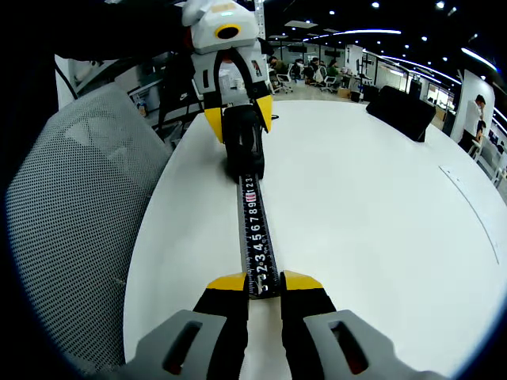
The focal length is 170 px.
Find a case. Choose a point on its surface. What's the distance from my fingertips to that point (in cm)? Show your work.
Where the fingertips would meet: pixel (264, 270), depth ≈ 12.5 cm
Case: pixel (243, 146), depth ≈ 18.2 cm
Forward = object depth - fingertip depth = 18.2 - 12.5 = 5.7 cm
Right of the fingertips ≈ -2.2 cm
Down from the fingertips ≈ -11.6 cm
Total distance = √(forward² + right² + down²) = √(5.7² + (-2.2)² + (-11.6)²) = 13.1 cm
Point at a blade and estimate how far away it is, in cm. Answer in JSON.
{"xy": [255, 233], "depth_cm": 14.2}
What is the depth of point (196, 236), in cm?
15.9
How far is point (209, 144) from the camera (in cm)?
30.4
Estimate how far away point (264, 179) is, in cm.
21.6
